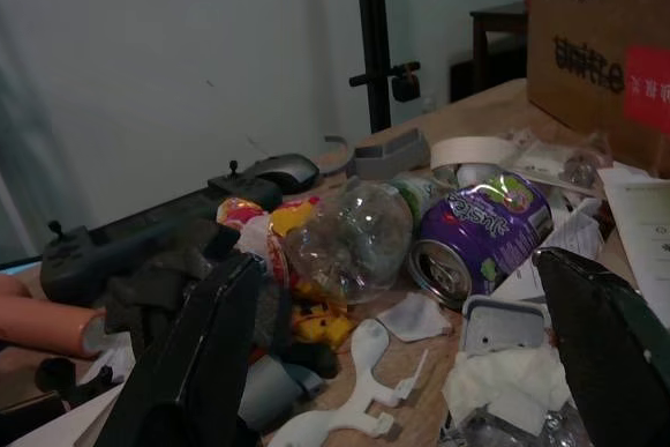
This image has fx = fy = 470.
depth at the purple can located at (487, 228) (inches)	11.9
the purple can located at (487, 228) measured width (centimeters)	6.2
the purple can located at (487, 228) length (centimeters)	10.5
